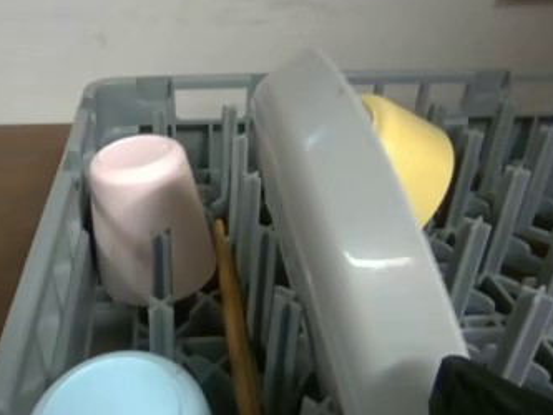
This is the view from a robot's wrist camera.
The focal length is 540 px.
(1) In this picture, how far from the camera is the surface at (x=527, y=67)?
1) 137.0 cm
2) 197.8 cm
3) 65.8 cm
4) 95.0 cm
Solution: 3
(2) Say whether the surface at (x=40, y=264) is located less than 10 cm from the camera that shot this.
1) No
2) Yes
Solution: 1
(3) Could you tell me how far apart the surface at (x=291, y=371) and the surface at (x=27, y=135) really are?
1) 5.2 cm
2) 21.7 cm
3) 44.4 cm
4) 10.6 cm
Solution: 3
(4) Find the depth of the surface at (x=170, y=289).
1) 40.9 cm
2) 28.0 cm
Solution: 2
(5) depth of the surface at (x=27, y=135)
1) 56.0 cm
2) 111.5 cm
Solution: 1
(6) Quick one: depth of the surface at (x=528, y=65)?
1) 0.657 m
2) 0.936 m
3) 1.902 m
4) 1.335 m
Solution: 1
